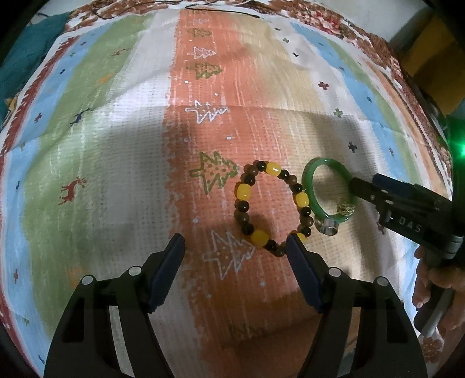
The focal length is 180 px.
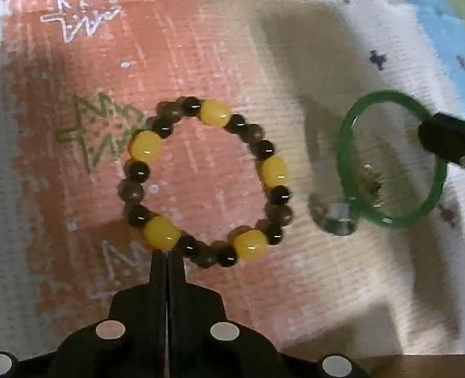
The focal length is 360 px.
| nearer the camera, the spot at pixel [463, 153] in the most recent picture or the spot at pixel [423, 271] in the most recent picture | The spot at pixel [463, 153] in the most recent picture |
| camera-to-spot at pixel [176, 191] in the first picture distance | 14.0 cm |
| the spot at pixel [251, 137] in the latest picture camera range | 17.7 cm |
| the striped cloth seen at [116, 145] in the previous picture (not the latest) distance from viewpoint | 13.7 cm |
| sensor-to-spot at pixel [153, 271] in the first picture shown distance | 7.4 cm |
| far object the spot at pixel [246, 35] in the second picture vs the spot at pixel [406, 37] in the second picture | The spot at pixel [406, 37] in the second picture |
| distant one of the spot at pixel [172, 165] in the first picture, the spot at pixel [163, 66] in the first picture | The spot at pixel [163, 66] in the first picture |
